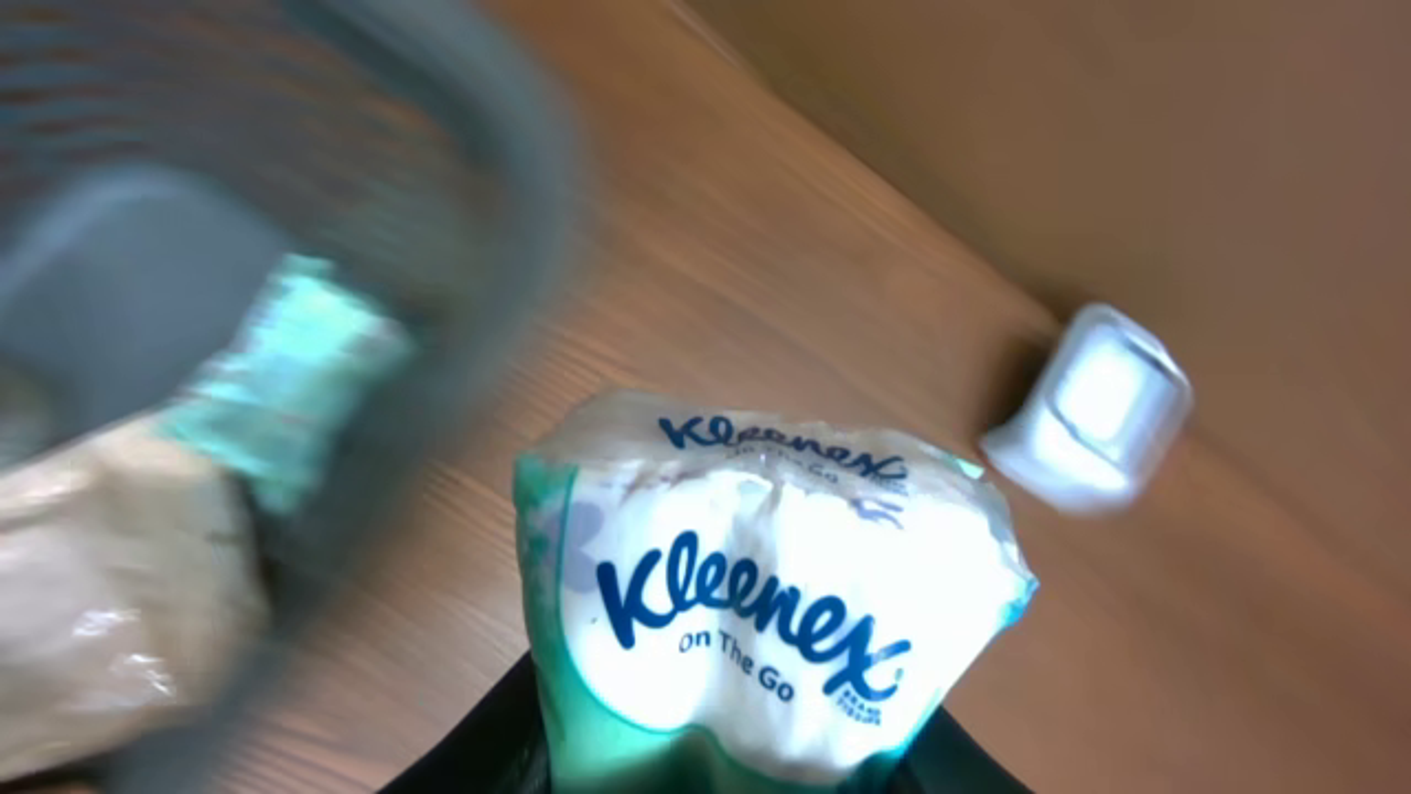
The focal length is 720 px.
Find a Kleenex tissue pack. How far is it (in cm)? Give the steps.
Pixel: (772, 563)
Edge pixels: (525, 593), (1032, 593)
Apparent span = 1032 - 525 = 507 px
Real span ≈ 4.6 cm
Depth = focal length * real span / apparent span = 720 * 4.6 / 507 = 6.5 cm
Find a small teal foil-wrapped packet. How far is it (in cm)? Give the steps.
Pixel: (261, 409)
Edge pixels: (226, 465), (360, 296)
Apparent span = sqrt((360 - 226)^2 + (465 - 296)^2) = 216 px
Real span ≈ 11.2 cm
Depth = focal length * real span / apparent span = 720 * 11.2 / 216 = 37.3 cm
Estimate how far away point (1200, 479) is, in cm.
64.1
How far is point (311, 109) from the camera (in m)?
0.428
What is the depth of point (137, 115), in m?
0.363
